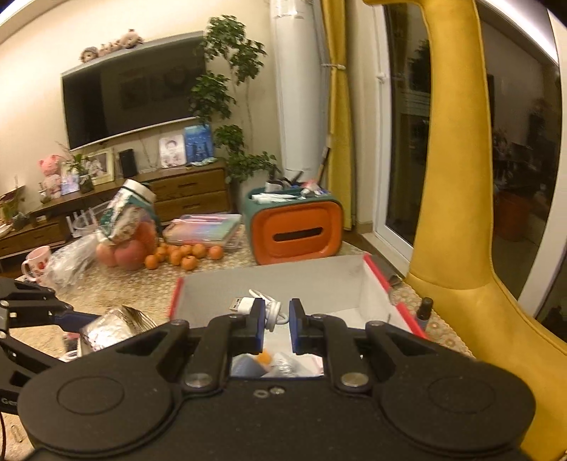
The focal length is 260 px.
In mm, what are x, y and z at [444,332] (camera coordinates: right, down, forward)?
(269, 145, 349)

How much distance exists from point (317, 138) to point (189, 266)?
1301 millimetres

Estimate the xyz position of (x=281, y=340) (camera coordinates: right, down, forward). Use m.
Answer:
(0.004, 0.149, 0.383)

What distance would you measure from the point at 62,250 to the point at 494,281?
39.74 inches

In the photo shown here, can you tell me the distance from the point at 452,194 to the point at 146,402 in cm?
49.5

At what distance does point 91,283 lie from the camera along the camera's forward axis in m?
0.54

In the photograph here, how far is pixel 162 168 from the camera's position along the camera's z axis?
182.0 cm

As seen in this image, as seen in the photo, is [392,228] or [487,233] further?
[392,228]

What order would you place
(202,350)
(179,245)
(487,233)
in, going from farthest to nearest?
(179,245)
(487,233)
(202,350)

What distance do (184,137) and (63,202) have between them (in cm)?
105.5

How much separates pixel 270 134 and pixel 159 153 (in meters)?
0.87

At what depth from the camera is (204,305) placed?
0.39 metres

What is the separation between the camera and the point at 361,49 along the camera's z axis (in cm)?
116.6

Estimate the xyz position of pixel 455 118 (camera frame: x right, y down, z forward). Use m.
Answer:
(0.299, -0.209, 0.336)

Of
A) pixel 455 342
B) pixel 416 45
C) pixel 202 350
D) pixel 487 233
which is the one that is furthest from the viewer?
pixel 416 45

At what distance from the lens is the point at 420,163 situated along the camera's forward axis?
5.095 feet

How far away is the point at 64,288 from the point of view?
498 millimetres

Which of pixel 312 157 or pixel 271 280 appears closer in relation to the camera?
pixel 271 280

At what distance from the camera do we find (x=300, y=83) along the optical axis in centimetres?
140.4

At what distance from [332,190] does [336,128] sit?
0.38 meters

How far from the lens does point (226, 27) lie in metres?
1.22

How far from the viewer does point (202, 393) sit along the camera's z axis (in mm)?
51

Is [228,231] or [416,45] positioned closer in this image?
[228,231]
